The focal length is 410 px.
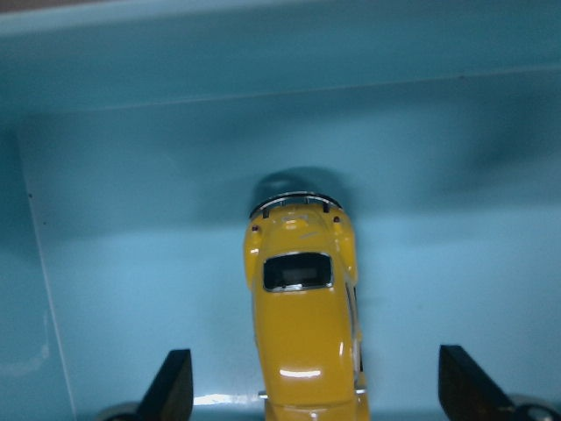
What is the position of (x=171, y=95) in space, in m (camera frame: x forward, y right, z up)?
(0.169, -0.048, 0.047)

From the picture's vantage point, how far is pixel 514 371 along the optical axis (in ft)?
0.621

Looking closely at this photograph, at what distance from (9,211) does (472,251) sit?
20.9 centimetres

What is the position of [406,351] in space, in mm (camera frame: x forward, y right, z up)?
(192, 57, -68)

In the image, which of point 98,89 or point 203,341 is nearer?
point 98,89

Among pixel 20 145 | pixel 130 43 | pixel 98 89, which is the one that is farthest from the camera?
pixel 20 145

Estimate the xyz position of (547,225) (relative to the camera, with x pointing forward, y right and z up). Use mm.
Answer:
(176, 114, -8)

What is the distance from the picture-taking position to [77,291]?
0.200 m

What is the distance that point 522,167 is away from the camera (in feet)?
0.567

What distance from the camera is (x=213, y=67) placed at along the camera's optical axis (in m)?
0.124

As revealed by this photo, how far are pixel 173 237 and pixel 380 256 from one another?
0.097m

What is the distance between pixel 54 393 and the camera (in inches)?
7.97

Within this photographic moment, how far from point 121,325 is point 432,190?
0.162 metres

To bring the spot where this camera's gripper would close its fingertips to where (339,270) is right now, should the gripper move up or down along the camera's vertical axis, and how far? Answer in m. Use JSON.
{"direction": "up", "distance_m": 0.036}

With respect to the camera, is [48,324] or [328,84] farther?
[48,324]

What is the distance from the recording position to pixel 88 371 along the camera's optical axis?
0.208 meters

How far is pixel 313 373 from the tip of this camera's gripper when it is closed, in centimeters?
1.0

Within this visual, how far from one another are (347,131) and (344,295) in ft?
0.231

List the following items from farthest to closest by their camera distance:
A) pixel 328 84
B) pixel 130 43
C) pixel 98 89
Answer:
1. pixel 328 84
2. pixel 98 89
3. pixel 130 43

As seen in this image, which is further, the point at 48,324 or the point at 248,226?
the point at 48,324

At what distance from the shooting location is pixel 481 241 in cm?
18.0

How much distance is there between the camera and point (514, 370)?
189mm

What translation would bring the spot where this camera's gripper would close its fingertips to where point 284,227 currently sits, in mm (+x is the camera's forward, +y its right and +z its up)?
(0, -11, 52)

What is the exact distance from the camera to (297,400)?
15.2cm

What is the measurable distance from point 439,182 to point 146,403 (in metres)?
0.140

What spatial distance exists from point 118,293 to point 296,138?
115 millimetres

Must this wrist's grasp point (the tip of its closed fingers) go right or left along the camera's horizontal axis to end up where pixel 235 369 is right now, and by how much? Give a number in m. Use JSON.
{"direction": "left", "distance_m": 0.036}
